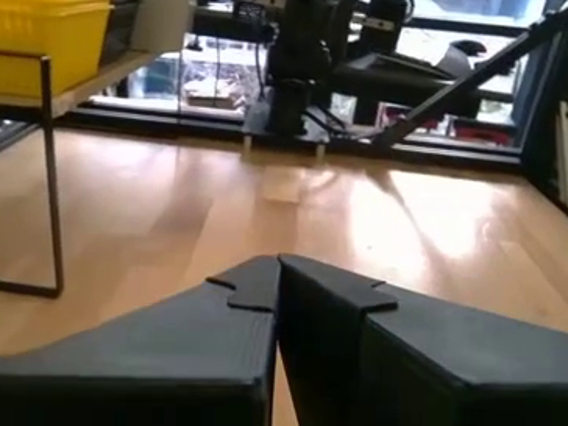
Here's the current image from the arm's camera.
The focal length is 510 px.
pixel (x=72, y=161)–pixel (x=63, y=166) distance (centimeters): 2
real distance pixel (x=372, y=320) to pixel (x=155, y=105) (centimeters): 83
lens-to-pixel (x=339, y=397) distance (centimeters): 7
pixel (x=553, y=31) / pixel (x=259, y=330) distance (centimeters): 77
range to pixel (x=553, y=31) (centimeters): 69
